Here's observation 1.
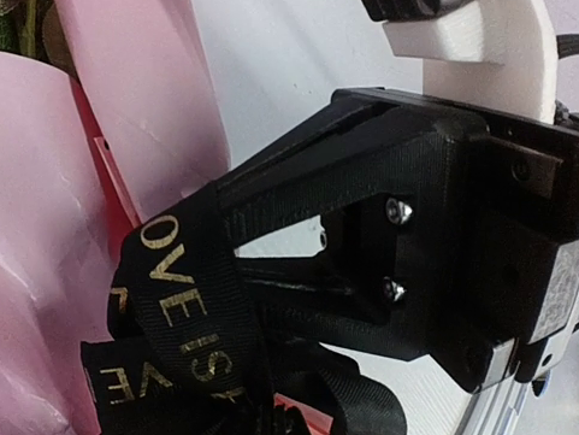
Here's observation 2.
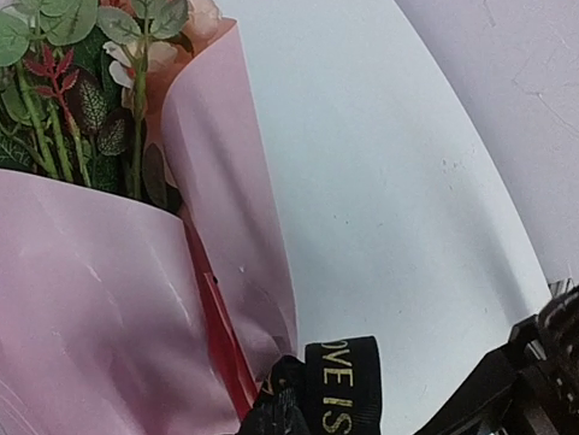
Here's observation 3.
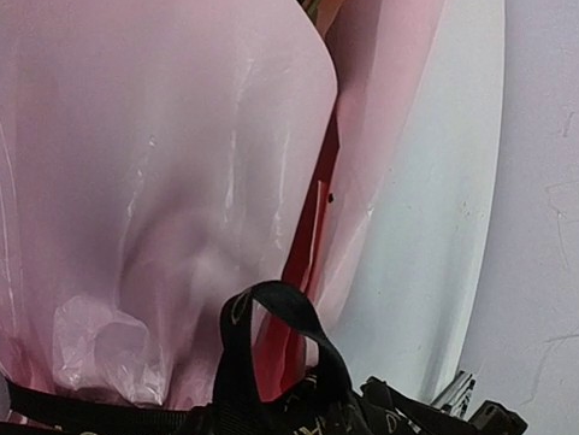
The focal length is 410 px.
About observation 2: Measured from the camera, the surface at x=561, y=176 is 53.2 cm away.
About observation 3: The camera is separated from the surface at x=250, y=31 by 10.2 cm.
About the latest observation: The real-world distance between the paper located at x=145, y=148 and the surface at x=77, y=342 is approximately 5.7 cm.
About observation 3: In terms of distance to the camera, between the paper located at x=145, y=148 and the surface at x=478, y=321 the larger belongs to the surface at x=478, y=321.
